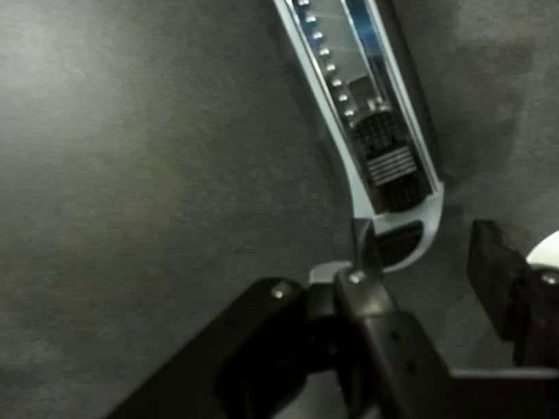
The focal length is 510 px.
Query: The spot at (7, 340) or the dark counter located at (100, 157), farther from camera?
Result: That would be the spot at (7, 340).
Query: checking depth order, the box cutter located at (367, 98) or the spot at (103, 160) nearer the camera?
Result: The nearer one is the box cutter located at (367, 98).
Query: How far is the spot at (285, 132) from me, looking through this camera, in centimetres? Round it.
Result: Around 18 centimetres.
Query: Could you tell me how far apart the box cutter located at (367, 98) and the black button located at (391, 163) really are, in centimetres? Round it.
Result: Roughly 2 centimetres in a straight line.
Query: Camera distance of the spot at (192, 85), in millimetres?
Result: It's about 174 millimetres away.
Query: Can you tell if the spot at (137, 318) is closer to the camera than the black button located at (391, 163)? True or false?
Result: False
